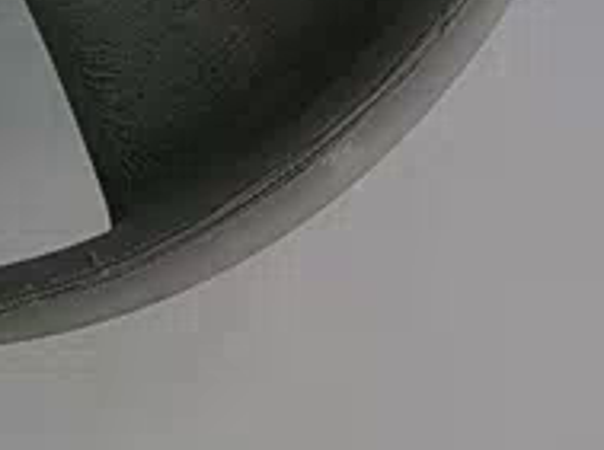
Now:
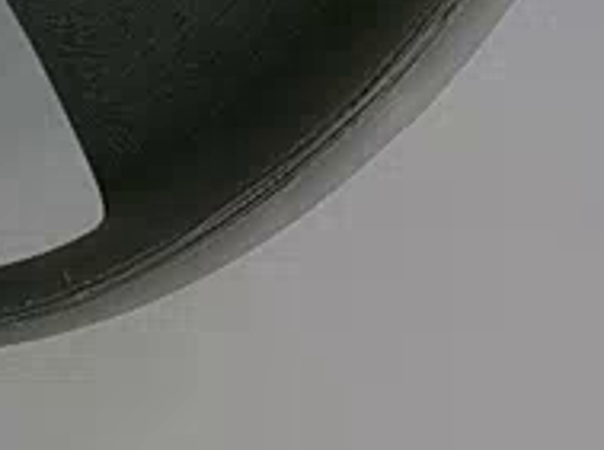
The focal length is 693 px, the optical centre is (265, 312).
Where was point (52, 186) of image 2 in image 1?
[42, 200]
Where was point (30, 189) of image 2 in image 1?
[22, 204]
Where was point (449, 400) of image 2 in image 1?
[412, 375]
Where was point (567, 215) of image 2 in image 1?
[507, 201]
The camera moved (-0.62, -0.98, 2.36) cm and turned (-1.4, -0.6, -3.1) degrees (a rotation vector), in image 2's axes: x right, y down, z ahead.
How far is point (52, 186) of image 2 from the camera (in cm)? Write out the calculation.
In image 1: (42, 200)
Lens distortion: small
Without the rotation = (42, 200) rotated by (1.4, 0.6, 3.1) degrees = (56, 171)
Parallax in y = 171 − 186 = -15 px
Pixels from centre = 171 − 312 = -141 px
Depth = (focal length × move down − pixels from centre × move ahead) / parallax = (693 × (-0.98) − (-141) × 2.36) / (-15) = (-679.14 − (-332.76)) / (-15) = -346.38 / (-15) = 23.1 cm
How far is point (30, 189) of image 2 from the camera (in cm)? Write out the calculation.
In image 1: (22, 204)
Lens distortion: small
Without the rotation = (22, 204) rotated by (1.4, 0.6, 3.1) degrees = (36, 174)
Parallax in y = 174 − 189 = -15 px
Pixels from centre = 174 − 312 = -138 px
Depth = (focal length × move down − pixels from centre × move ahead) / parallax = (693 × (-0.98) − (-138) × 2.36) / (-15) = (-679.14 − (-325.68)) / (-15) = -353.46 / (-15) = 23.6 cm
